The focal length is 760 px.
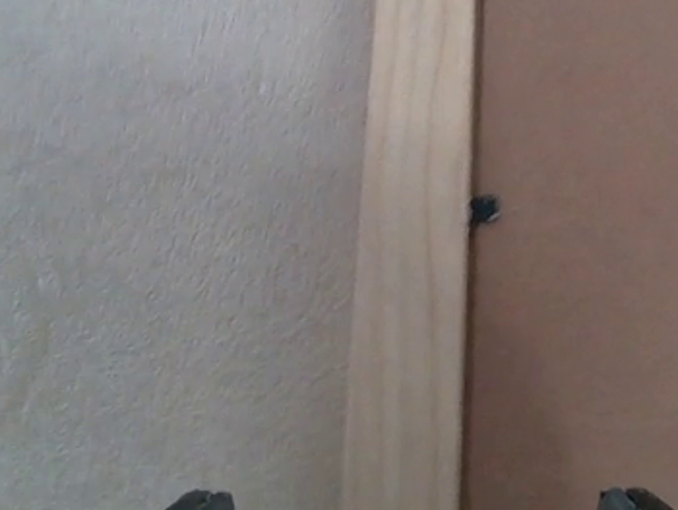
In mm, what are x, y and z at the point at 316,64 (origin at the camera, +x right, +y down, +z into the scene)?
(-3, -31, 127)

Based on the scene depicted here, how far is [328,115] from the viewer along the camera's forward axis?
0.12 meters

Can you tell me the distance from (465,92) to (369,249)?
30mm

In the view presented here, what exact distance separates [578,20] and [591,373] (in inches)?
2.32

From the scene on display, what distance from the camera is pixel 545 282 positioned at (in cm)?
11.6

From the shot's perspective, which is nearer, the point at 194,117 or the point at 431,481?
the point at 431,481

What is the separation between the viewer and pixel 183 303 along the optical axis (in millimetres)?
118

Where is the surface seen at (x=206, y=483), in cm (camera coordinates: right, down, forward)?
(-1.9, 3.4, 11.3)

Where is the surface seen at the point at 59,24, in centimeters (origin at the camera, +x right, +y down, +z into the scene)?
(-4.5, -3.8, 12.8)

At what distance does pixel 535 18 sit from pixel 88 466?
10.0 cm

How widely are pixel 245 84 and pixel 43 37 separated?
0.109ft

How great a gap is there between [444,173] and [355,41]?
0.098ft

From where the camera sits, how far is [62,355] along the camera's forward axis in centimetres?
11.6

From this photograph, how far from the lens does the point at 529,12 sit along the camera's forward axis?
0.12m

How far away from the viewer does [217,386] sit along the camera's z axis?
0.379 ft

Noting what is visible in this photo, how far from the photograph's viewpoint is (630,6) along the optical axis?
0.13 metres

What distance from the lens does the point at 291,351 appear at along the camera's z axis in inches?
4.57

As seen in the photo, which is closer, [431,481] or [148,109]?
[431,481]

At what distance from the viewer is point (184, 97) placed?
12.5cm

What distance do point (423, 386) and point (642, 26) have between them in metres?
0.07
